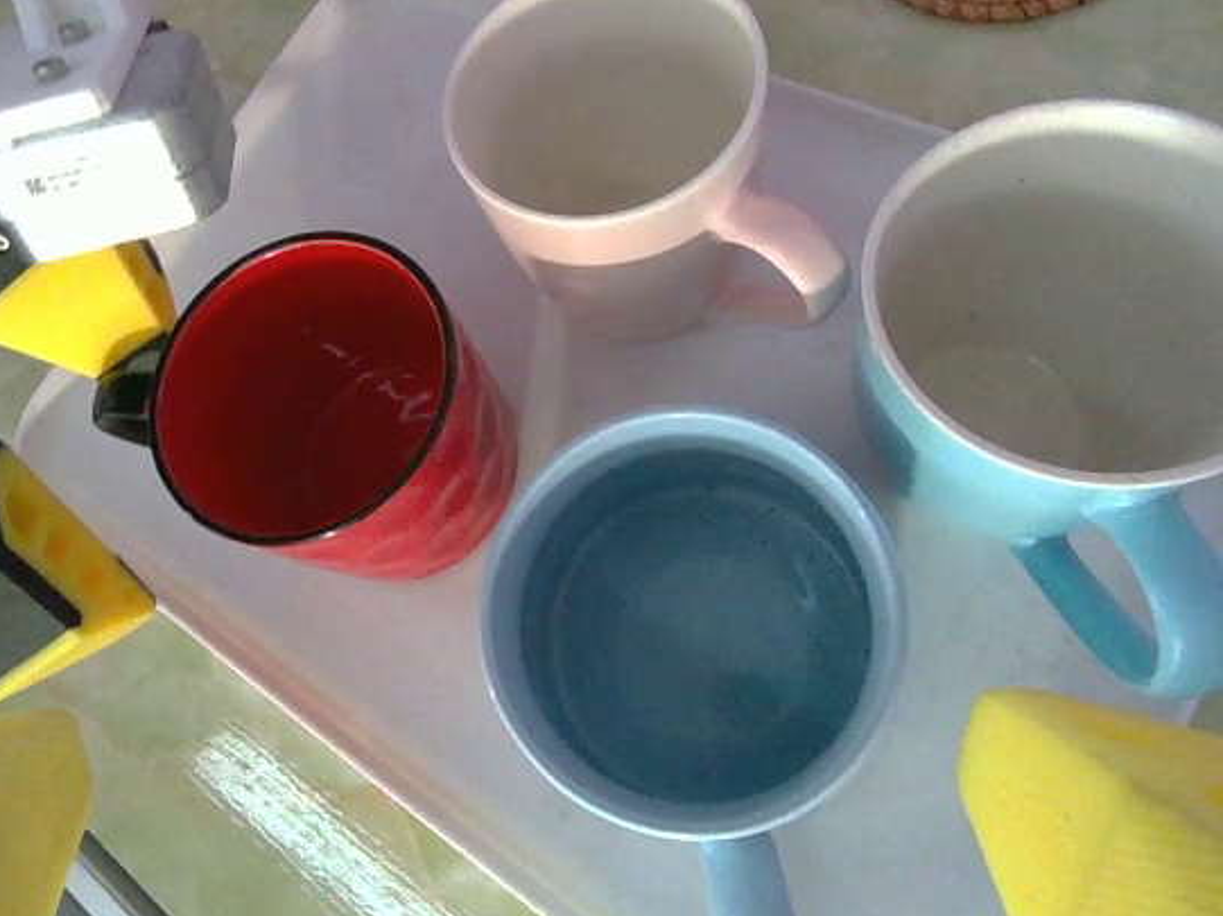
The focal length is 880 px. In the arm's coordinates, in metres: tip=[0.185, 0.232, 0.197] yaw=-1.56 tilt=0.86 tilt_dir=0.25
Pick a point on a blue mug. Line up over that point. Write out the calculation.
Blue mug: pixel (692, 620)
Where the gripper would land: (694, 753)
Offset right in the image ≈ 0.003 m
Offset up in the image ≈ 0.036 m
Image right, in the arm's axes = (cos(yaw), sin(yaw)) = (cos(-1.56), sin(-1.56)) = (0.011, -1.000)
Image up, in the arm's axes = (-sin(yaw), cos(yaw)) = (1.000, 0.011)
Move = offset right * image right + offset up * image up = 0.003 * (0.011, -1.000) + 0.036 * (1.000, 0.011) = (0.036, -0.003) m
Target = tip + move = (0.185, 0.232) + (0.036, -0.003) = (0.221, 0.229) m
Distance to move = sqrt(0.036^2 + (-0.003)^2) = 0.036 m
Lined up before moving (within 0.02 m)? 0.036 >= 0.02, so no
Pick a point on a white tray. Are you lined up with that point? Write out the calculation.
White tray: pixel (385, 53)
Where the gripper would land: (694, 753)
Offset right in the image ≈ -0.101 m
Offset up in the image ≈ 0.281 m
Image right, in the arm's axes = (cos(yaw), sin(yaw)) = (cos(-1.56), sin(-1.56)) = (0.011, -1.000)
Image up, in the arm's axes = (-sin(yaw), cos(yaw)) = (1.000, 0.011)
Move = offset right * image right + offset up * image up = -0.101 * (0.011, -1.000) + 0.281 * (1.000, 0.011) = (0.280, 0.104) m
Target = tip + move = (0.185, 0.232) + (0.280, 0.104) = (0.465, 0.336) m
Distance to move = sqrt(0.280^2 + 0.104^2) = 0.299 m
Lined up (within 0.02 m)? 0.299 >= 0.02, so no
